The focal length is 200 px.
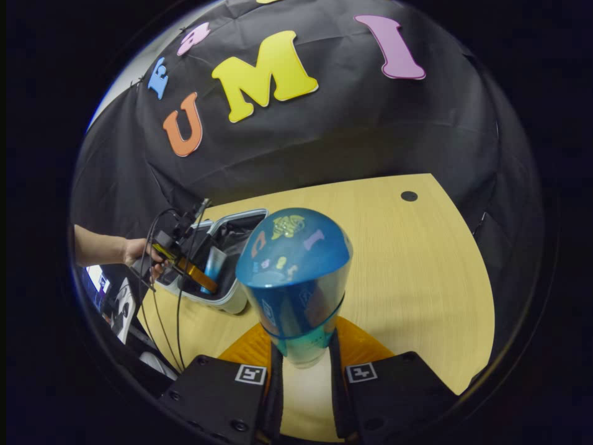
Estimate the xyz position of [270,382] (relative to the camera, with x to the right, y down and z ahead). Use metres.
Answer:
(-0.012, 0.079, 0.063)

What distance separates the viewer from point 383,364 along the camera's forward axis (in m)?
0.064

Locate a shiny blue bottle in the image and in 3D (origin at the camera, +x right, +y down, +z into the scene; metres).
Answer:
(294,278), at (0.000, 0.019, 0.060)

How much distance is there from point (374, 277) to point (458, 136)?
25.43 inches

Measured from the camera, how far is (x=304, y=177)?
0.779 metres

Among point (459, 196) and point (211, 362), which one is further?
point (459, 196)

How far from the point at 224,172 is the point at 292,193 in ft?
1.060

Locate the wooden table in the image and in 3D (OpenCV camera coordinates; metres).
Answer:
[409,272], at (0.234, 0.111, 0.363)

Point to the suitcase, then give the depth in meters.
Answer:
(226, 300), 0.388 meters

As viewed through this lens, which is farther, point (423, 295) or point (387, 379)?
point (423, 295)

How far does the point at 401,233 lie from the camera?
0.456 meters

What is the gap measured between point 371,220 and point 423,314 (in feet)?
1.039

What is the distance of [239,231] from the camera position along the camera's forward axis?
2.184 feet

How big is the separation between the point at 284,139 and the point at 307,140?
0.269 feet

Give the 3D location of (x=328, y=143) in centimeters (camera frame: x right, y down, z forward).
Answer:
(10.8, -31.3, 65.6)

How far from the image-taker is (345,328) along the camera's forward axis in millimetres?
109

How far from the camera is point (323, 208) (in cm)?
64.8

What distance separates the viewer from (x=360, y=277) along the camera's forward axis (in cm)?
40.1

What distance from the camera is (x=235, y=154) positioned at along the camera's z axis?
0.757 metres
